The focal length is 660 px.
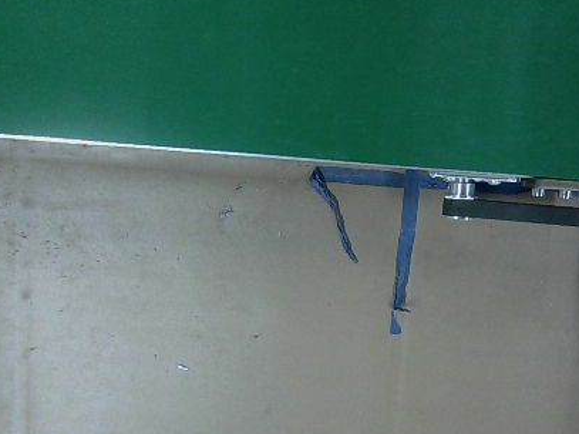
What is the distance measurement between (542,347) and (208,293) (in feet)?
0.735

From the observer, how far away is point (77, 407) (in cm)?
44.9

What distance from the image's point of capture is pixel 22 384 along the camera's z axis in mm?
450

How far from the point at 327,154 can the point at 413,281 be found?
119 mm

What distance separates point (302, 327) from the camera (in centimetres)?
43.3

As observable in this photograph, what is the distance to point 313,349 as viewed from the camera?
0.434 metres

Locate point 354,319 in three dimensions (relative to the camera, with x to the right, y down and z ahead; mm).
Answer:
(43, 67, 430)

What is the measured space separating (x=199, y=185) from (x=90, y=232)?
77mm

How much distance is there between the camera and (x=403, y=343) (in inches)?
16.90

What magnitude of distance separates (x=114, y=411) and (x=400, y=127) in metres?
0.268

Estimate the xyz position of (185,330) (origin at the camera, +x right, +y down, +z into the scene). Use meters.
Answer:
(-0.068, 0.075, 0.439)

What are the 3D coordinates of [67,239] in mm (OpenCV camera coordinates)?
(-142, 15, 440)

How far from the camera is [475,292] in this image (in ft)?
1.388

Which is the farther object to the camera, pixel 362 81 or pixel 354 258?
pixel 354 258

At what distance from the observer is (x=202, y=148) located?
361 mm

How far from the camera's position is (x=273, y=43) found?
35.4 centimetres

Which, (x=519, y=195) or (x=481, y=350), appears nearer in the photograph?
(x=519, y=195)

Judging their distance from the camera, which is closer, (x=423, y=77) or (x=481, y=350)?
(x=423, y=77)

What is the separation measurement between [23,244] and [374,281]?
22.8cm

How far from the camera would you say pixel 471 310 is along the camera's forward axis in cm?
42.4

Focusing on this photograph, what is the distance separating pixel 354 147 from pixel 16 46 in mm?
184
